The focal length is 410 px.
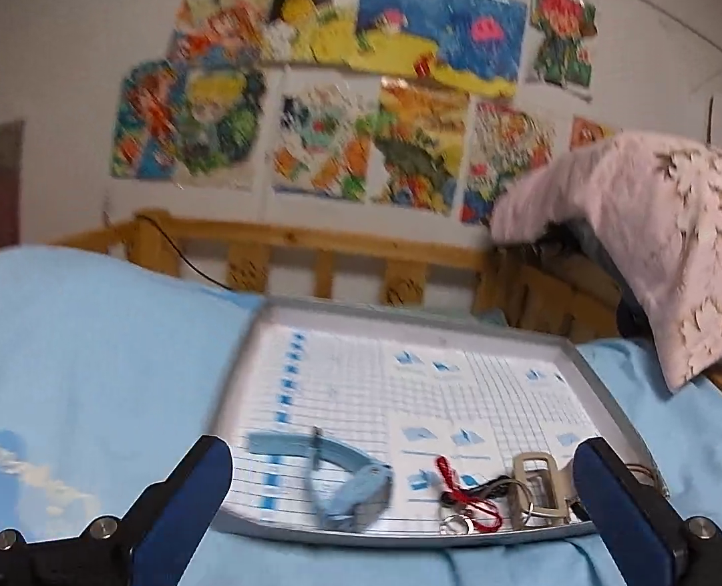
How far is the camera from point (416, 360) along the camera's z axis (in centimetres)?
40.5

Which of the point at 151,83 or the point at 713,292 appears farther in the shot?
the point at 151,83

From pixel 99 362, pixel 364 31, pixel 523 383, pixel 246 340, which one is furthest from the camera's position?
pixel 364 31

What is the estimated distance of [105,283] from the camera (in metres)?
0.36

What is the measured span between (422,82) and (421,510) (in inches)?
43.13

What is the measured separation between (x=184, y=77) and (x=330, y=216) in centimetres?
63.1

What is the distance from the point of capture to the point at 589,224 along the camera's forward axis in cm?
60.4

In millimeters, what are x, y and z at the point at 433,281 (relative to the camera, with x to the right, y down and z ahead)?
(206, -34, 1171)

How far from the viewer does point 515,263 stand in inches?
42.01

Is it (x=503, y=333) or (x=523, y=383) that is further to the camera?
(x=503, y=333)

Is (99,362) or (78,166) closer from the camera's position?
(99,362)

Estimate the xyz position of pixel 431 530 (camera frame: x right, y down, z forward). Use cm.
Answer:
(4.4, 15.8, 23.8)

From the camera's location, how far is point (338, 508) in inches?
8.27

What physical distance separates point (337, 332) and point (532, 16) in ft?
3.86

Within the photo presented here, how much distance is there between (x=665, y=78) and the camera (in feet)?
3.28

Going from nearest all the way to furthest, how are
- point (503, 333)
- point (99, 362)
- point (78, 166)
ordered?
point (99, 362)
point (503, 333)
point (78, 166)

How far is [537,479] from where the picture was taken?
0.25 m

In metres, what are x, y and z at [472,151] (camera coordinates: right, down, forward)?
(0.310, -0.411, 1.100)

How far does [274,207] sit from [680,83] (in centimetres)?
147.0

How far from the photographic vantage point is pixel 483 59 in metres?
1.02

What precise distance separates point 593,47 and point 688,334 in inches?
43.65

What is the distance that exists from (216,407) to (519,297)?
0.98 meters

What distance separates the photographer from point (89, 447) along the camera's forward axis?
0.23 m
